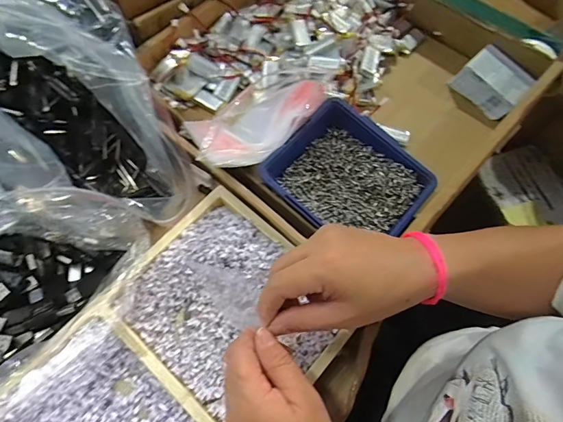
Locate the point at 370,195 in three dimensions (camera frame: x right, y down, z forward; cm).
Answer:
(8.9, -1.5, 39.2)

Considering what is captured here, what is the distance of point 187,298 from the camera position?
372 mm

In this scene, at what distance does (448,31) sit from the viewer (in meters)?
0.504

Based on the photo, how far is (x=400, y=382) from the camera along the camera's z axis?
42.3cm

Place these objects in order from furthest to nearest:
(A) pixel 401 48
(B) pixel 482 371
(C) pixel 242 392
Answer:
(A) pixel 401 48
(B) pixel 482 371
(C) pixel 242 392

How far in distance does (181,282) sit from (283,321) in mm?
138

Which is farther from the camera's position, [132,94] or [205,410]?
[132,94]

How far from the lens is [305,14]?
48.3 centimetres

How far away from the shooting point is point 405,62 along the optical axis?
0.505m

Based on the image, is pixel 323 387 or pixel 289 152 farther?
pixel 289 152

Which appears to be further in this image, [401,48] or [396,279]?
[401,48]

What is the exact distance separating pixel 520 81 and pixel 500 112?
0.141 feet

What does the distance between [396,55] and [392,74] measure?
0.101ft

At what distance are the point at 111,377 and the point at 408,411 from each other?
283 mm

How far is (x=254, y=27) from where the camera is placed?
19.38 inches

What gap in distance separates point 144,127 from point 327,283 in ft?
0.844

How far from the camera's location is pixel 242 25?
480 mm

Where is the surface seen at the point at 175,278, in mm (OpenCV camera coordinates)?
(-101, 64, 373)

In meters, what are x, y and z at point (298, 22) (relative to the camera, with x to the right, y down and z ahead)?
(0.020, -0.226, 0.468)

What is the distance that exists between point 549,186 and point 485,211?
0.272 m

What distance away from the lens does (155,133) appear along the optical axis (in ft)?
1.309

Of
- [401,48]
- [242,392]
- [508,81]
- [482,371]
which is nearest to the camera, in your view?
[242,392]

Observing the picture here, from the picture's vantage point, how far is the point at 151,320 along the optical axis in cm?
36.2
